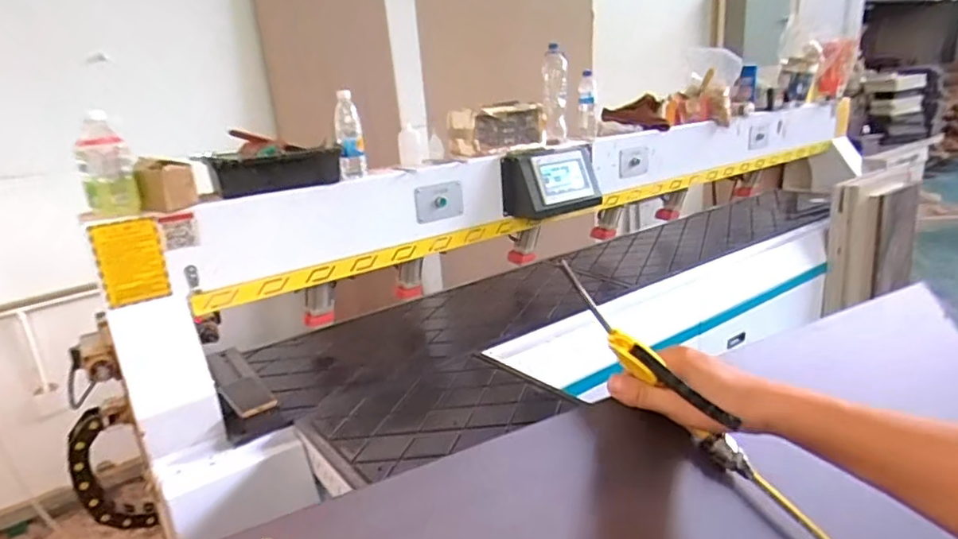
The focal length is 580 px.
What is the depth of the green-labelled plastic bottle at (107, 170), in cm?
118.3
